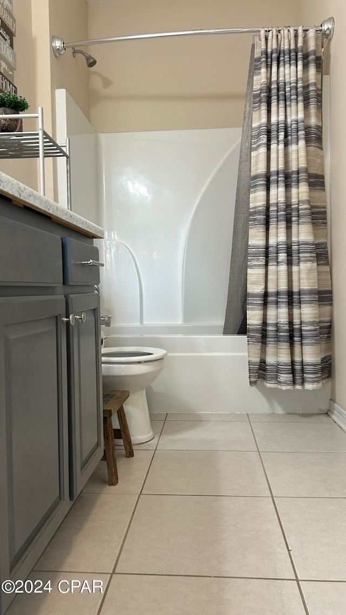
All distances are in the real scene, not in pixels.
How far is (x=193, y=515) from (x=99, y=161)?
2.71 metres

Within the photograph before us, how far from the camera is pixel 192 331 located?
3232 mm

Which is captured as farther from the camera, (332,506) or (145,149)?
(145,149)

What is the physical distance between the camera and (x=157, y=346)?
100 inches

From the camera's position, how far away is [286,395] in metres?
2.45

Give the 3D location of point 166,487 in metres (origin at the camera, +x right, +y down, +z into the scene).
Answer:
(-0.02, 0.61, 1.58)

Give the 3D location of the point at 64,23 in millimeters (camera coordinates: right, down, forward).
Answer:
(-636, -1667, 2729)

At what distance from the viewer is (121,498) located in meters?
1.50

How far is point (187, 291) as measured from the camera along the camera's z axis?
333 cm

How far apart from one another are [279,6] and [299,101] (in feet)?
5.11

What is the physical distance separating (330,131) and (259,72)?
471 millimetres

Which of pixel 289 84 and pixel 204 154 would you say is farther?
pixel 204 154

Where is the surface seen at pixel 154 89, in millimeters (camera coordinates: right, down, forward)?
(-135, -1572, 3359)

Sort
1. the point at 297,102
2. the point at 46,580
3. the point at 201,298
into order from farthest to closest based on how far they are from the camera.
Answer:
the point at 201,298 → the point at 297,102 → the point at 46,580

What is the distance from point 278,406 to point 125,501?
122cm

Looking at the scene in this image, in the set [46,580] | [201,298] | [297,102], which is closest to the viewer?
[46,580]

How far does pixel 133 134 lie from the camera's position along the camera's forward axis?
11.0 ft

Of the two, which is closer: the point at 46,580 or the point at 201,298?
the point at 46,580

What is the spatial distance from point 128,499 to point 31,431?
700 millimetres

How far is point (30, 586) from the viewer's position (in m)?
1.06

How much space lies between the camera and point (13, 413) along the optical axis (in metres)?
0.84

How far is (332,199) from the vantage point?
240 centimetres

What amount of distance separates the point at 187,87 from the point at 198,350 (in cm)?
200
